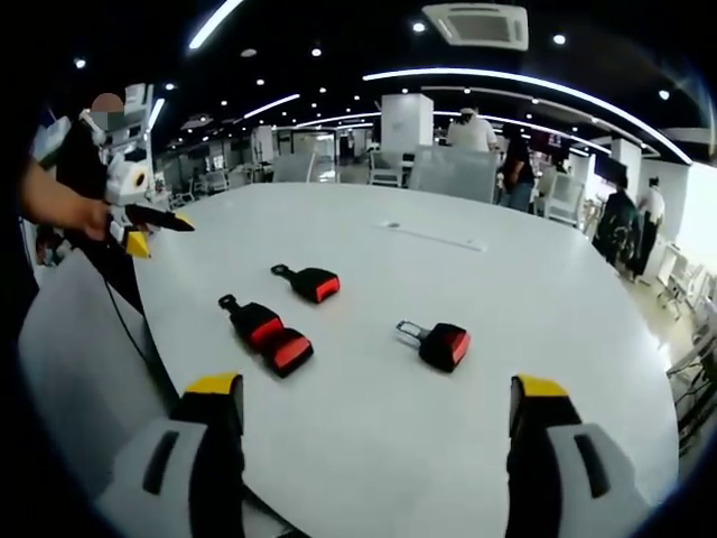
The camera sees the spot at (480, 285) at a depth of 39.1 cm.
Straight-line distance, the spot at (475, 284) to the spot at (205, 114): 707.3 cm.
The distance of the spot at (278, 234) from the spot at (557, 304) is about 67.9 cm.
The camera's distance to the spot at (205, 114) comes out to 400.6 cm.
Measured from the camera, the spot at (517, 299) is 34.8 cm away.
